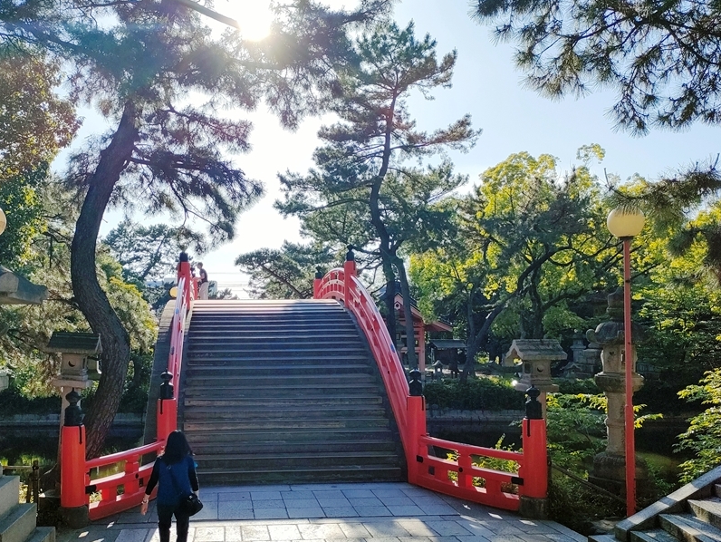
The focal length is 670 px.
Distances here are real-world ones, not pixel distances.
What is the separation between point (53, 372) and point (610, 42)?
11.7 metres

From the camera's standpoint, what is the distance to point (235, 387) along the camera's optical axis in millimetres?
10961

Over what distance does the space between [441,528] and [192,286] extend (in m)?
10.3

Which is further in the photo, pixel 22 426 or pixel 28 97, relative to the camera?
pixel 22 426

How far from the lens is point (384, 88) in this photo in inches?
869

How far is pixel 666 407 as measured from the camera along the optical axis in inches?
876

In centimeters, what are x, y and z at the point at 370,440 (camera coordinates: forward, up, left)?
(982, -246, -14)

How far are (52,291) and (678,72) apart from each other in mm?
12134

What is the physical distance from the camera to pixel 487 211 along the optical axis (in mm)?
24557

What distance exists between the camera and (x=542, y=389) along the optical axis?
8.70 meters

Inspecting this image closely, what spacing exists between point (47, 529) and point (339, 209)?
18498 millimetres

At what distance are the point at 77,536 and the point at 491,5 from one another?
6.25 meters

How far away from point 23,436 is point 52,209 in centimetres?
1154

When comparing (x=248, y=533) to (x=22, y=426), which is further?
(x=22, y=426)

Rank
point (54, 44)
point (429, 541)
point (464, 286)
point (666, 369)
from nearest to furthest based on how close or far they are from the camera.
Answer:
point (429, 541) < point (54, 44) < point (666, 369) < point (464, 286)

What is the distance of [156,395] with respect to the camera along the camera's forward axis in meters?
10.3

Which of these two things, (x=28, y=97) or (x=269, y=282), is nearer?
(x=28, y=97)

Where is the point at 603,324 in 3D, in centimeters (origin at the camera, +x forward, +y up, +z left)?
(862, -68, -311)

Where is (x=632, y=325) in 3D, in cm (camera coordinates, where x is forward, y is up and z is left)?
(821, -67, -331)

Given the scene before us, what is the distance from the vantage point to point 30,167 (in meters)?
11.5

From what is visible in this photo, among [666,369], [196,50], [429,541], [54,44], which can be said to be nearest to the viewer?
[429,541]

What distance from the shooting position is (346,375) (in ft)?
37.5

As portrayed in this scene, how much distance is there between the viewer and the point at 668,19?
5751 mm
